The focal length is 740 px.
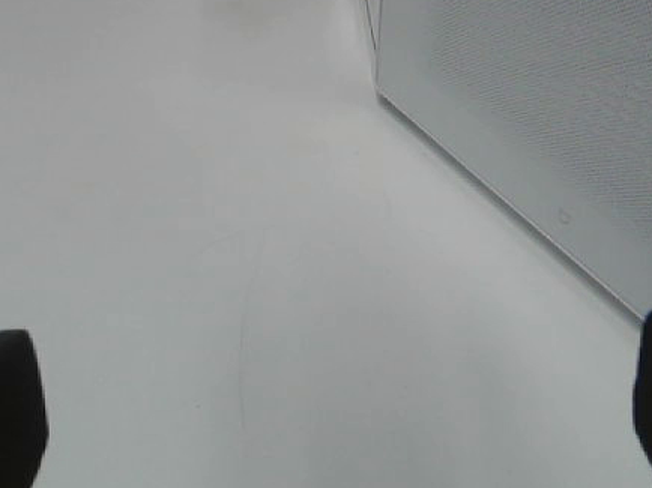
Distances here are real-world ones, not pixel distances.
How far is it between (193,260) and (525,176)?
210 mm

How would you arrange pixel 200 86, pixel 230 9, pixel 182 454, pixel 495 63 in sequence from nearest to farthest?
1. pixel 182 454
2. pixel 495 63
3. pixel 200 86
4. pixel 230 9

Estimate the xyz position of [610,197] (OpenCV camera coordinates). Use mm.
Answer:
(152, -25, 395)

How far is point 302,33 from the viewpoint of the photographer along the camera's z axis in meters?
0.605

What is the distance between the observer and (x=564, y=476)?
37.7 centimetres

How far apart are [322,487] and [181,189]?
220 mm

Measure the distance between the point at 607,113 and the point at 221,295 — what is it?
0.781ft

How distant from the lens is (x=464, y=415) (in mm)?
397

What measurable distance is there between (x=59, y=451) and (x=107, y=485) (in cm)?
3.3

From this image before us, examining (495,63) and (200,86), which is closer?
(495,63)

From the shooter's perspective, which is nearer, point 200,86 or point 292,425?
point 292,425

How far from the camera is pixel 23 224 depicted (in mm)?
484

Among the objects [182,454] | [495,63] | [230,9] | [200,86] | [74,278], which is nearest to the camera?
[182,454]

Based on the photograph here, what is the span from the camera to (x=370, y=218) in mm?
481

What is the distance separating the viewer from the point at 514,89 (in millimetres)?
416

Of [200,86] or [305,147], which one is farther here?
[200,86]

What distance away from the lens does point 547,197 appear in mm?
440

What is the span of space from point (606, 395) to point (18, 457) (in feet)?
1.146

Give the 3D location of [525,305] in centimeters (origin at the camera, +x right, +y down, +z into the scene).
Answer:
(11.6, 3.6, 43.8)

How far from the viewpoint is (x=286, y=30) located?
608 millimetres

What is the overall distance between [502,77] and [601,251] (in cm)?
11.4

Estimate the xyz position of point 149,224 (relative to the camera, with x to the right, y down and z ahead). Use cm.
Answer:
(-11.4, -1.3, 48.1)

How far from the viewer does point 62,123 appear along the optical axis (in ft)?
1.778
